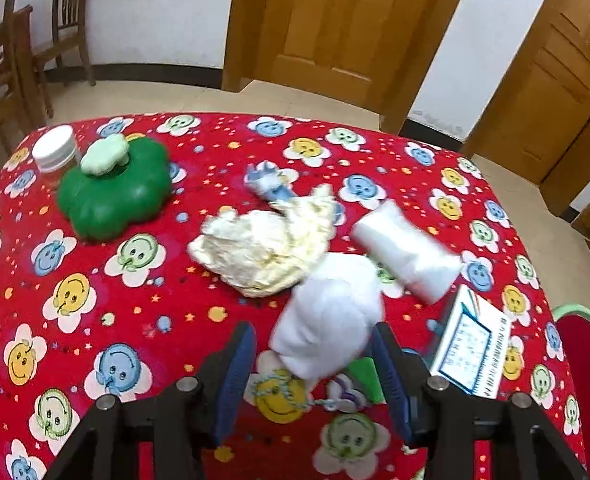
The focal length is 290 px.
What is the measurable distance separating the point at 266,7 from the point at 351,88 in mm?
668

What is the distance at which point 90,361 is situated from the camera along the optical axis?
11.8 cm

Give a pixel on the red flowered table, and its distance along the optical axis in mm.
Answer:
(84, 367), 115 mm

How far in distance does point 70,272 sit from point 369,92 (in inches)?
64.20

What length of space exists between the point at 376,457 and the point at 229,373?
94 millimetres

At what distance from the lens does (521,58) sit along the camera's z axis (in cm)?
84.2

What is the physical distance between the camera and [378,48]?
1222 mm

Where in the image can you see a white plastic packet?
(403,248)

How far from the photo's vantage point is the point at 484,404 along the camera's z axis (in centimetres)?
6.3

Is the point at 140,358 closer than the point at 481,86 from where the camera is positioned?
Yes

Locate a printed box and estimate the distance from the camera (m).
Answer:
(471, 348), 0.135 m

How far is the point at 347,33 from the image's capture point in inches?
47.51

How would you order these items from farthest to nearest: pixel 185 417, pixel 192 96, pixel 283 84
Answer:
1. pixel 283 84
2. pixel 192 96
3. pixel 185 417

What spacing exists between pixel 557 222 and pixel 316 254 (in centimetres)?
213.1

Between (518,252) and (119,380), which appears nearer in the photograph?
(119,380)

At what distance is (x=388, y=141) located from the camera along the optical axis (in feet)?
0.932

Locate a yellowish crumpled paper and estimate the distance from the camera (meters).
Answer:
(264, 248), 0.134 meters

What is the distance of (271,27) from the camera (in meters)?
1.261

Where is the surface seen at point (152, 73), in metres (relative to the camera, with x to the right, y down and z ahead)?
(-0.856, -0.984, 1.370)

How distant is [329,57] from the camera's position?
4.394 feet

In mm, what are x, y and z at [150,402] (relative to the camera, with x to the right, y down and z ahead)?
(-45, 48, 70)

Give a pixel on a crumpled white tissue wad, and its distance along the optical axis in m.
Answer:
[334, 315], 0.120 m
